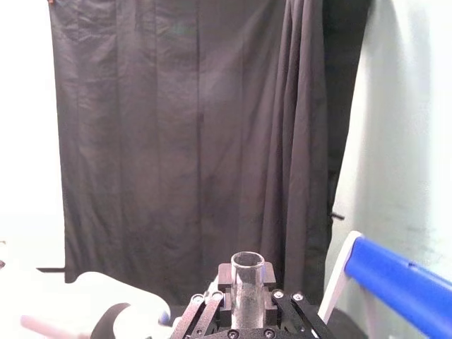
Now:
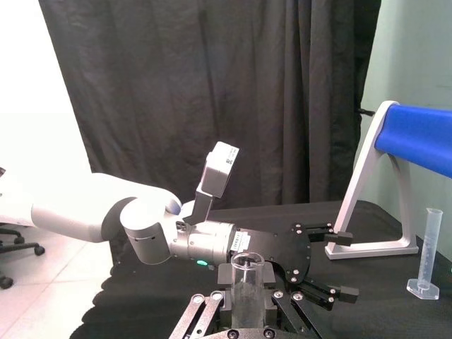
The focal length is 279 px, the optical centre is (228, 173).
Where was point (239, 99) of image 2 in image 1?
[223, 191]
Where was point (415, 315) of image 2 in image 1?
out of view
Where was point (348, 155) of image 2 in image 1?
[320, 258]
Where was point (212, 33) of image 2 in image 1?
[206, 132]
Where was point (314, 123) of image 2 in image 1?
[291, 227]
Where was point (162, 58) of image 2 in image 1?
[157, 145]
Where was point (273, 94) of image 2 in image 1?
[255, 191]
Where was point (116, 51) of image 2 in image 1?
[116, 134]
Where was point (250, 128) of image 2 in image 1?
[230, 219]
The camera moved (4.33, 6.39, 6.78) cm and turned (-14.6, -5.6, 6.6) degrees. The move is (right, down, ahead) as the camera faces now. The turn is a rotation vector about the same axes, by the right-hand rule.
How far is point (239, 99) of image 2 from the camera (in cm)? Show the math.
Same point in image 1: (223, 191)
Lens distortion: small
With the camera's turn undone = (223, 191) rotated by (14.6, 5.6, -6.6) degrees = (249, 118)
Shift in y = 118 - 99 = 19 px
Pixels from centre = 118 - 173 = -55 px
Depth = (focal length * move down - pixels from centre * move ahead) / shift = (279 * 6.39 - (-55) * 6.78) / 19 = (1782.81 - (-372.9)) / 19 = 2155.71 / 19 = 113.5 cm
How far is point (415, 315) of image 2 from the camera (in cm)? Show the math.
Same point in image 1: out of view, so can't triangulate
Estimated depth ≈ 37.7 cm
